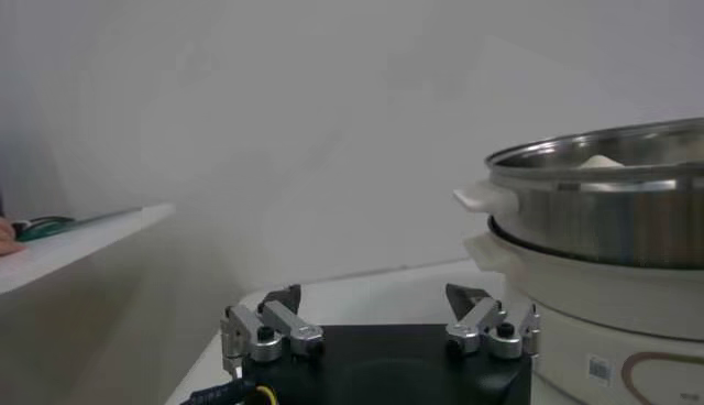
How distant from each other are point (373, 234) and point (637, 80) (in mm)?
536

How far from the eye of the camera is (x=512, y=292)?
37.4 cm

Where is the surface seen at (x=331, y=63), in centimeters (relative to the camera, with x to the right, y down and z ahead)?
(-4.2, -24.8, 62.9)

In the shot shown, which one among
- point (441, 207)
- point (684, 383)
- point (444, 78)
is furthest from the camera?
point (441, 207)

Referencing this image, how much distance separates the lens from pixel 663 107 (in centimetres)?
62.3

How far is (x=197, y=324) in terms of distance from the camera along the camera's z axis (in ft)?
2.454

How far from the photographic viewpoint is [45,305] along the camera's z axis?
747 mm

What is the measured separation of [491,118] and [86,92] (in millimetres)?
732

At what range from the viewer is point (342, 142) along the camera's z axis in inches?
25.91

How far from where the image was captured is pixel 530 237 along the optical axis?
32.0 centimetres

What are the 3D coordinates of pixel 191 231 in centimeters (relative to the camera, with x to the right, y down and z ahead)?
(-31.9, 5.0, 70.3)

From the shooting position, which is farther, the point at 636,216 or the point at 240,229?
the point at 240,229

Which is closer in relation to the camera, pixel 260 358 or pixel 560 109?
pixel 260 358

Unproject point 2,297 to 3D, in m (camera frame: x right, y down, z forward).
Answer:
(-0.730, 0.190, 0.742)

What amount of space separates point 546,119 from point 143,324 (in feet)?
2.916

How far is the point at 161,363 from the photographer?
0.771 m

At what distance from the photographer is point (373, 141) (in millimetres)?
656

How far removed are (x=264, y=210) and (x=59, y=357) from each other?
0.570m

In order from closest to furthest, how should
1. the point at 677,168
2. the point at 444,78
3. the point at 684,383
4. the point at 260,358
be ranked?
the point at 260,358
the point at 677,168
the point at 684,383
the point at 444,78

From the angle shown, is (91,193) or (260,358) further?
(91,193)

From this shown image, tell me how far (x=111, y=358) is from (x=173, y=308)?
192 mm

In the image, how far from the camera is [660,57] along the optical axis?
2.004ft

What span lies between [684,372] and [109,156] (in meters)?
0.839
